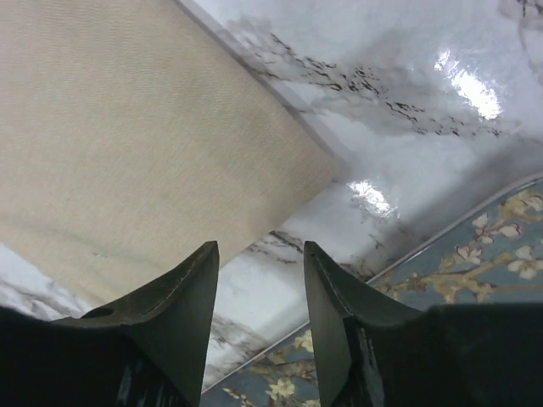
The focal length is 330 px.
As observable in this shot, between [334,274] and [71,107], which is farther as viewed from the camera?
[71,107]

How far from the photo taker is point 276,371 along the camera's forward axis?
259mm

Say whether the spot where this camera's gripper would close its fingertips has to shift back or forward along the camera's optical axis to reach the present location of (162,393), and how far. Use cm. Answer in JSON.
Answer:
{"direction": "back", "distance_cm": 7.3}

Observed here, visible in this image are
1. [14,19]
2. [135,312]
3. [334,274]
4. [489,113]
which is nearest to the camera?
[135,312]

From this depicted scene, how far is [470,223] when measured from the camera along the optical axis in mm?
156

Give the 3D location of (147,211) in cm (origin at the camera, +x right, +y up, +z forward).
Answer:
(-8.0, -0.4, 20.9)

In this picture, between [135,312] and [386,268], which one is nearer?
[135,312]

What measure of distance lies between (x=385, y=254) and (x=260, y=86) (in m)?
0.109

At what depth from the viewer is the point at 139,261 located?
23.7 centimetres

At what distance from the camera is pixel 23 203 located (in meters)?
0.234

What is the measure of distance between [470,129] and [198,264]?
0.121 metres

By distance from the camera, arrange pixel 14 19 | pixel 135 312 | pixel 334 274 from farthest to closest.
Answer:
pixel 14 19, pixel 334 274, pixel 135 312

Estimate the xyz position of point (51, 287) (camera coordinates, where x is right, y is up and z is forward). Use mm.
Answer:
(-195, -72, 288)

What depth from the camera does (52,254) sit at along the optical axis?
0.853 ft

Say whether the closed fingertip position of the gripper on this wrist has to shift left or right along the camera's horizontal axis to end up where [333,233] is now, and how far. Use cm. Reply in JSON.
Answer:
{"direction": "right", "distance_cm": 3.9}

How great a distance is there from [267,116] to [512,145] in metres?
0.105

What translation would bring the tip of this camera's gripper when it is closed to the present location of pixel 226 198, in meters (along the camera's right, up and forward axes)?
(-0.021, 0.023, 0.039)

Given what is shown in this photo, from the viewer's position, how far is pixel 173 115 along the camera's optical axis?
0.168m

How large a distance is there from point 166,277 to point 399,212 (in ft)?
0.383

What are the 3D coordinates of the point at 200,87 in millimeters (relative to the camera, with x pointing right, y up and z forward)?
(-35, 55, 157)

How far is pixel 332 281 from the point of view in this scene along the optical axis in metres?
0.096

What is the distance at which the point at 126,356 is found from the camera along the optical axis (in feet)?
0.189

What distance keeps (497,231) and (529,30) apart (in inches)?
3.30

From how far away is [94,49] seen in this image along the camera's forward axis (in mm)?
159

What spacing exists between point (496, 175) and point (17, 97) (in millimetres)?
251

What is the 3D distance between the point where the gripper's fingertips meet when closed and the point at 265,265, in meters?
0.062
